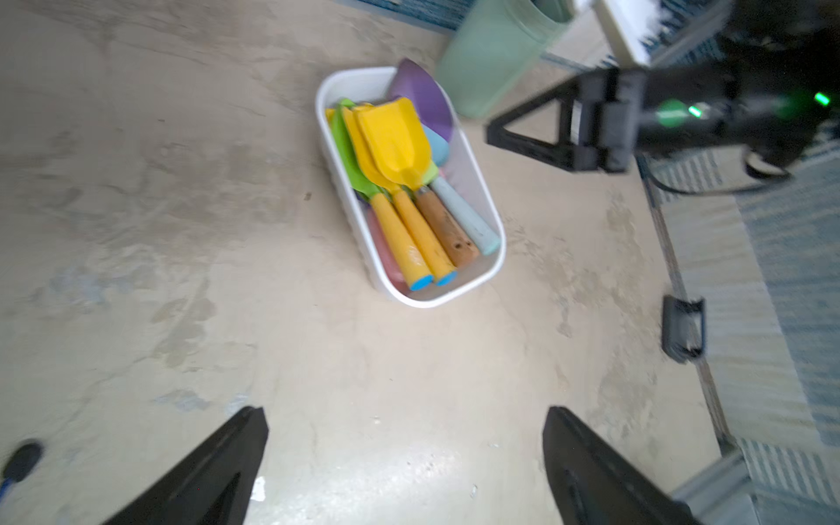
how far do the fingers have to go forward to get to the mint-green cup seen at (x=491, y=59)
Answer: About 367 mm along the axis.
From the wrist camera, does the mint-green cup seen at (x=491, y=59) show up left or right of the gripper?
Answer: Right for the mint-green cup seen at (x=491, y=59).
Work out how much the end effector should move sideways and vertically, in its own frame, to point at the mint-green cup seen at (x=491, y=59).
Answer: It's 107 mm to the right and 126 mm up in the gripper's frame.
